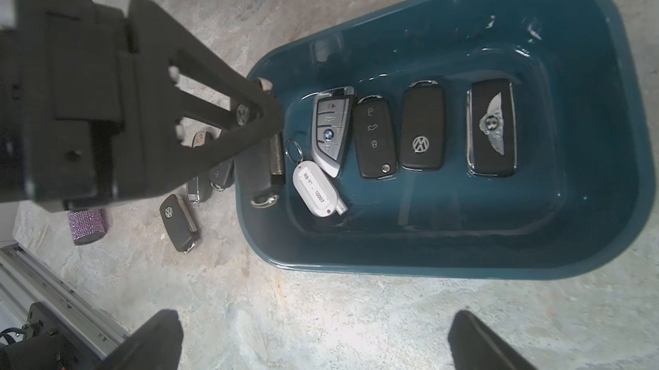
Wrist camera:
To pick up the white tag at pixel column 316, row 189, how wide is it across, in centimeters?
Roughly 3.1 cm.
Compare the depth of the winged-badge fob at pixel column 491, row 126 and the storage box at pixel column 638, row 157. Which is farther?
The winged-badge fob.
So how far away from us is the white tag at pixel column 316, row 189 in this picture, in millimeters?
Roughly 261 mm.
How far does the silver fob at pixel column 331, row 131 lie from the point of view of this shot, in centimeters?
Roughly 25.9 cm.
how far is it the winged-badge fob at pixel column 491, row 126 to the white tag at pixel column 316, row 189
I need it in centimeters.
Roughly 14.7 cm.
